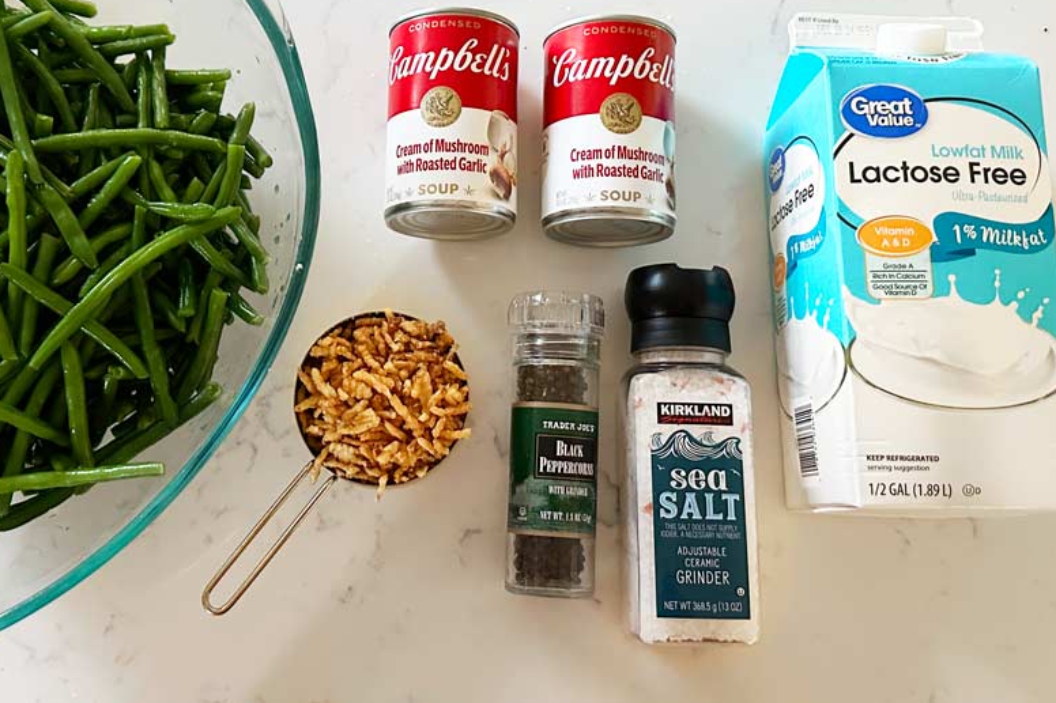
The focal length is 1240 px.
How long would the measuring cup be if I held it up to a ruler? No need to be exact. Approximately 162 millimeters.
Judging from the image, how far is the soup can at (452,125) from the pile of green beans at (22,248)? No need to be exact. Just about 186 millimeters.
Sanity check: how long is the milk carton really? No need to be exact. 207 millimeters or so.
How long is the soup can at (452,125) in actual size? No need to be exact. I'd put the soup can at (452,125) at 101 millimeters.
